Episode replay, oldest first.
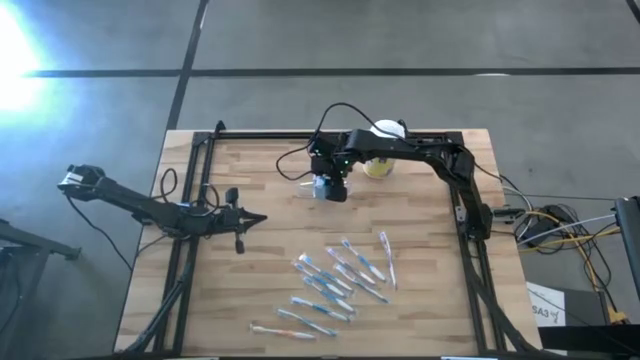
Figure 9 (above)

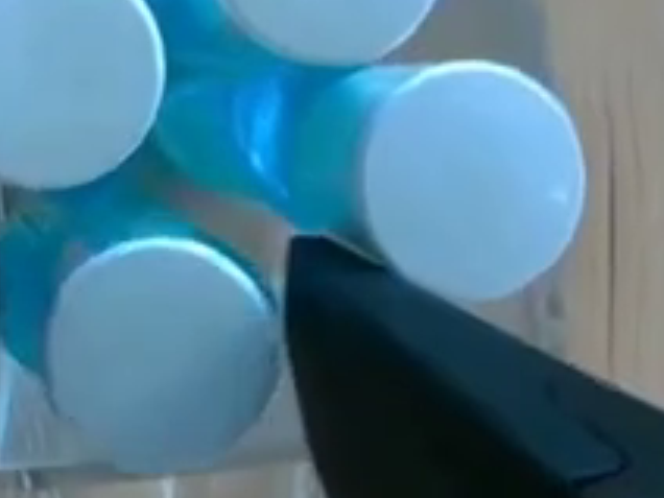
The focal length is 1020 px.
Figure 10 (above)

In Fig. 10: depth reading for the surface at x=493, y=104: 10.7 cm
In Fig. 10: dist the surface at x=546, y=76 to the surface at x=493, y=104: 11.2 cm
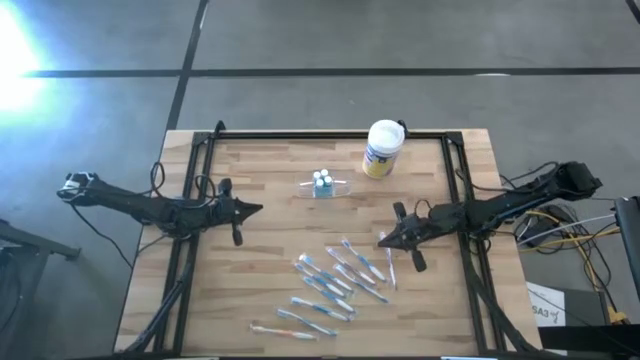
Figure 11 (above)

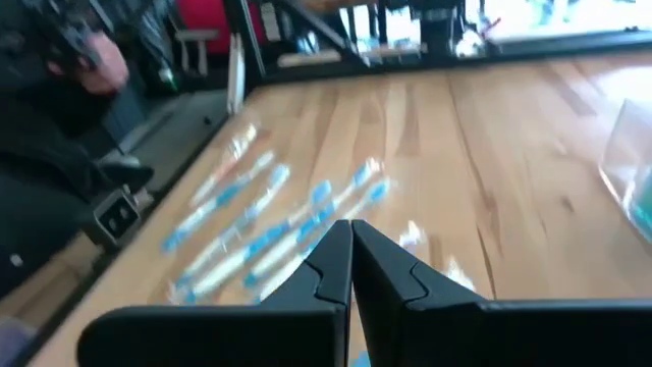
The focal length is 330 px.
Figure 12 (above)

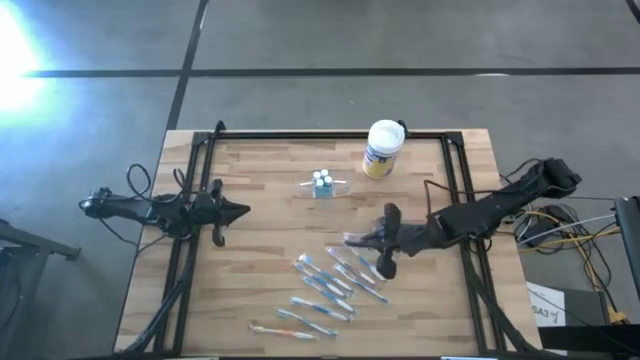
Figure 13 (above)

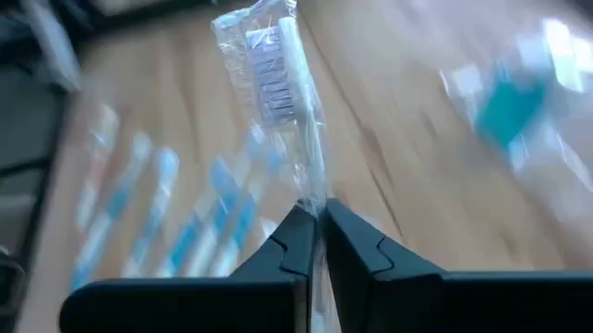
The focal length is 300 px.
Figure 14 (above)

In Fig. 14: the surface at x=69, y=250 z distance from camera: 30.8 cm
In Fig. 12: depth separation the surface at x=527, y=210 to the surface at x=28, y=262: 24.4 cm
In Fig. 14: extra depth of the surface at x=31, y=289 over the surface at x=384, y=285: 23.9 cm
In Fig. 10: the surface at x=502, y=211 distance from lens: 10.8 cm
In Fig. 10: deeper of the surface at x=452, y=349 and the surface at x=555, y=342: The surface at x=555, y=342
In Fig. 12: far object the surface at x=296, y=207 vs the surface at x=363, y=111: The surface at x=363, y=111
